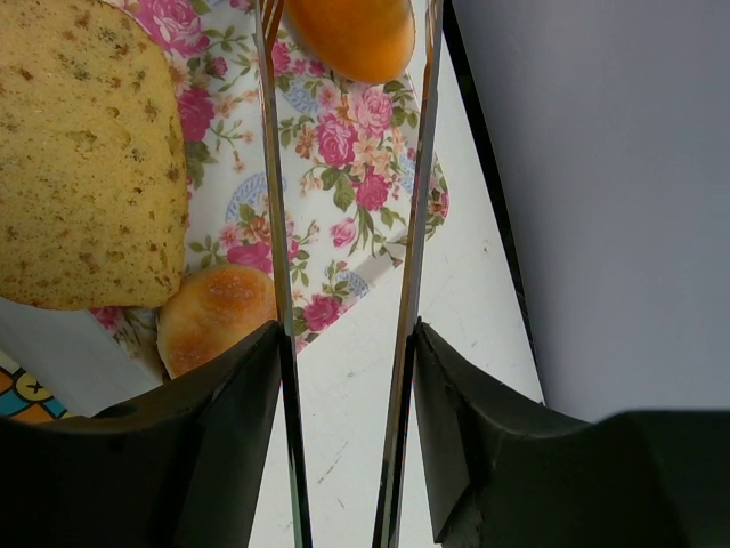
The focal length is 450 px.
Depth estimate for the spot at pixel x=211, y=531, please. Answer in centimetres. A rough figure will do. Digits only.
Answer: 8
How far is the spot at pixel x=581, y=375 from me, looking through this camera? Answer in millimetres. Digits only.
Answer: 434
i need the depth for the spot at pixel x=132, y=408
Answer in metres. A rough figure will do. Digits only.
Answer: 0.08
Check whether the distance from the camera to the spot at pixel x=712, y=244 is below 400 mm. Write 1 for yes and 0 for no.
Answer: 1
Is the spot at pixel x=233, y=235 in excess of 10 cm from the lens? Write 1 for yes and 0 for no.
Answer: 1
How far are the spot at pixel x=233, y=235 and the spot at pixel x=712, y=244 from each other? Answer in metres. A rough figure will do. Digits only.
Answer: 0.29
